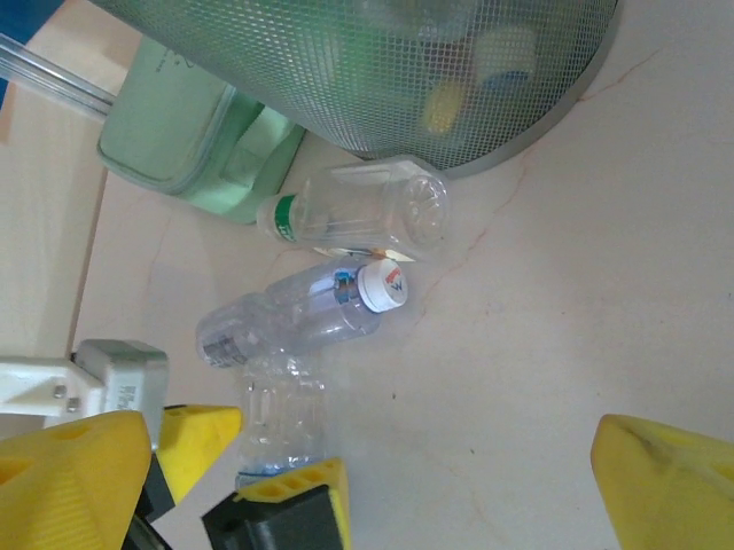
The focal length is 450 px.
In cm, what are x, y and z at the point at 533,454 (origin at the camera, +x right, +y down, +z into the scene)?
(9.0, 9.6, 24.0)

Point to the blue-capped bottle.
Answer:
(270,425)

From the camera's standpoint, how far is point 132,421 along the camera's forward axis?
0.089 metres

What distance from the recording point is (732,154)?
8.53 inches

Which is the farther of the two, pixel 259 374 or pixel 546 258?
pixel 259 374

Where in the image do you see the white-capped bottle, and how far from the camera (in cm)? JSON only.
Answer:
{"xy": [299, 316], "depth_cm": 29.9}

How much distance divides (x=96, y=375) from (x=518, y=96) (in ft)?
0.797

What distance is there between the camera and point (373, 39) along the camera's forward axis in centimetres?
18.8

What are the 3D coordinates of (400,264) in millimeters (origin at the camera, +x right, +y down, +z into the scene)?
(25, -8, 317)

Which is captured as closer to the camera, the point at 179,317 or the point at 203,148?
the point at 203,148

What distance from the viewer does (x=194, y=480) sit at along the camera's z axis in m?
0.266

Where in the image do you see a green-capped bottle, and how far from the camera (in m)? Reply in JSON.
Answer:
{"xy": [354, 212], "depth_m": 0.281}

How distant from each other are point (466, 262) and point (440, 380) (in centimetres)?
7.6

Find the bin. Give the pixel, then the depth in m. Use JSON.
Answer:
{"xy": [379, 69], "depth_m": 0.205}

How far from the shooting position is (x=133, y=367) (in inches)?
6.97

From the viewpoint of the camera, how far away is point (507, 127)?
263 millimetres

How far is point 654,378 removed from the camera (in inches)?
8.47

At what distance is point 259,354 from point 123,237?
0.381 m

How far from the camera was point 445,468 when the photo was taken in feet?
0.875

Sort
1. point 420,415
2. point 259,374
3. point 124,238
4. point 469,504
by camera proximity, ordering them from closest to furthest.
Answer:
1. point 469,504
2. point 420,415
3. point 259,374
4. point 124,238

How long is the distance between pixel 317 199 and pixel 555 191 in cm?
15.2
